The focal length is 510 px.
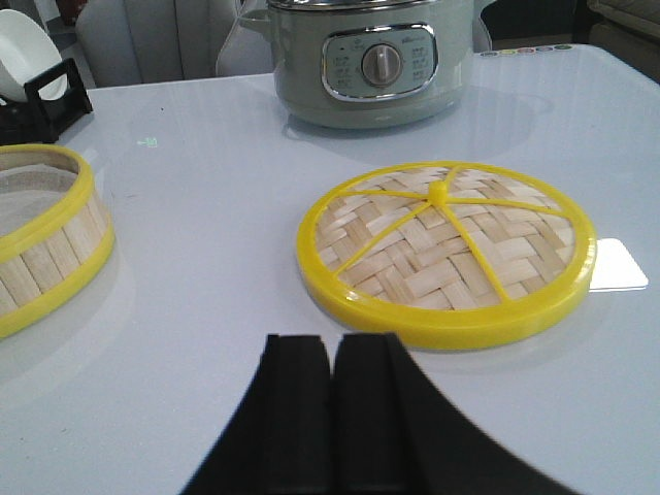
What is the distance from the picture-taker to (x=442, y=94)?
0.574m

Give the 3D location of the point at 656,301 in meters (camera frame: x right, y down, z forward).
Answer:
(0.214, 0.043, 0.332)

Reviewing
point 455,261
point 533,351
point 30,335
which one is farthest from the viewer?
point 30,335

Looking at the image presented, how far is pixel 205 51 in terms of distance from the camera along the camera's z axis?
53.70 inches

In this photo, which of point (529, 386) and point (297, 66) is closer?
point (529, 386)

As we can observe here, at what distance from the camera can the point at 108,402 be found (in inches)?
12.09

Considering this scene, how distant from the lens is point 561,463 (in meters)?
0.249

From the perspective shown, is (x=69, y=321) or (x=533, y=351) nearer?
(x=533, y=351)

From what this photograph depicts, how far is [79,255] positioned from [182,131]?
0.313 meters

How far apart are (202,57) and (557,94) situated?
1002 mm

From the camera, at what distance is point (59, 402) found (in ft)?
1.020

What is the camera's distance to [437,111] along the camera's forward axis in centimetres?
59.4

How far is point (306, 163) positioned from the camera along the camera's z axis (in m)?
0.556

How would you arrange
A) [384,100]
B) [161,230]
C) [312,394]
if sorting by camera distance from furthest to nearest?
[384,100]
[161,230]
[312,394]

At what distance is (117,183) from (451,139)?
373mm

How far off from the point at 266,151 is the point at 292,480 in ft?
1.778

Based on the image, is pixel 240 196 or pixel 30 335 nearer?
pixel 30 335

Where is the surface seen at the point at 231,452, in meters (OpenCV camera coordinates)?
(-0.014, 0.032, 0.077)

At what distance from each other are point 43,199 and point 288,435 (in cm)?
47.2

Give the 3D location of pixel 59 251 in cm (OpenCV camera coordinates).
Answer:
(-19.9, 1.2, 38.2)

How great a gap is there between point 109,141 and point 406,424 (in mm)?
675

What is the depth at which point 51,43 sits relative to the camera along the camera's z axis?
2.324 feet

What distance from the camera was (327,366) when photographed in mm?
103
